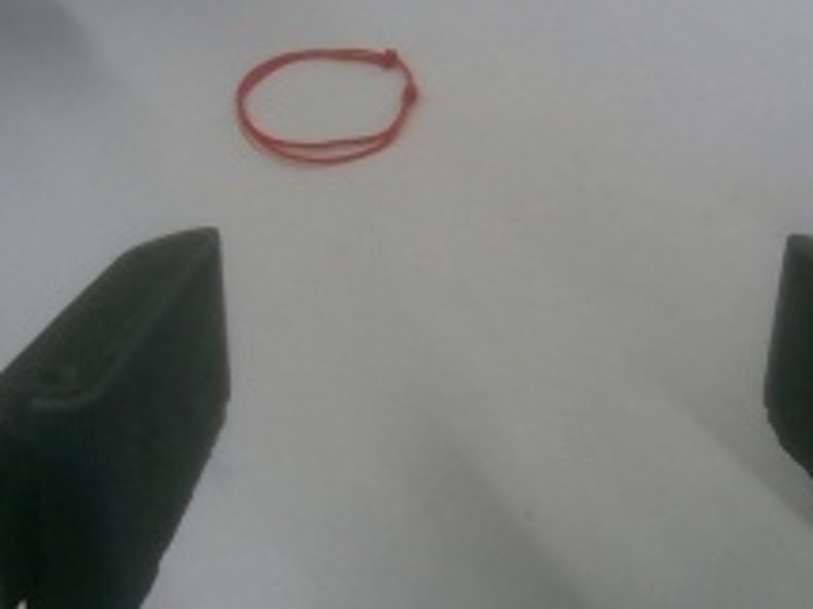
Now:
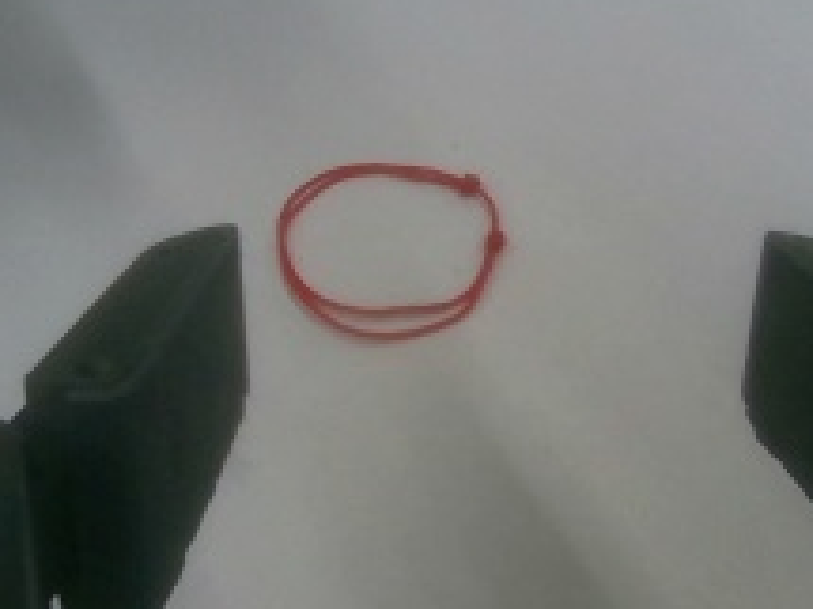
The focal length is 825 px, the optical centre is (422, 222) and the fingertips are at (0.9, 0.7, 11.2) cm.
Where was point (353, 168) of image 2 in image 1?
[294, 54]
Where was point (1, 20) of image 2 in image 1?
out of view
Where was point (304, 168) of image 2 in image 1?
[253, 57]
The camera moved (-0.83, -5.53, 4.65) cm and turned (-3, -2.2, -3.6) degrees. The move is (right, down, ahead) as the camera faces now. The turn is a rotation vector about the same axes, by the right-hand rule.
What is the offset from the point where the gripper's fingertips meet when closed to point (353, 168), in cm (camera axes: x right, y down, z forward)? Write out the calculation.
Match in image 1: (294, 54)
Lens distortion: small
Corrected for the turn = (294, 54) rotated by (3, 2.2, 3.6) degrees = (337, 3)
Shift in y = 3 - 168 = -165 px
Pixels from centre = 3 - 222 = -219 px
Depth = (focal length × move down - pixels from centre × move ahead) / shift = (825 × (-5.53) - (-219) × 4.65) / (-165) = (-4562.25 - (-1018.35)) / (-165) = -3543.9 / (-165) = 21.5 cm
Right of the camera = (x - centre x) × depth / focal length = (353 - 422) × 21.5 / 825 = -1.8 cm
Down from the camera = (y - centre y) × depth / focal length = (168 - 222) × 21.5 / 825 = -1.4 cm
Offset = (right, down, depth) - fingertips = (-1.8, -1.4, 21.5) - (0.9, 0.7, 11.2) = (-2.7, -2.1, 10.3) cm
Between the fingers? no
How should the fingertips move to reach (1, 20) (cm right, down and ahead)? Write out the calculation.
Match in image 1: out of view, so can't triangulate
Depth by eye ≈ 25.7 cm
Right of the camera = (x - centre x) × depth / focal length = (1 - 422) × 25.7 / 825 = -13.1 cm
Down from the camera = (y - centre y) × depth / focal length = (20 - 222) × 25.7 / 825 = -6.3 cm
Offset = (right, down, depth) - fingertips = (-13.1, -6.3, 25.7) - (0.9, 0.7, 11.2) = (-14.0, -7.0, 14.5) cm
Between the fingers? no
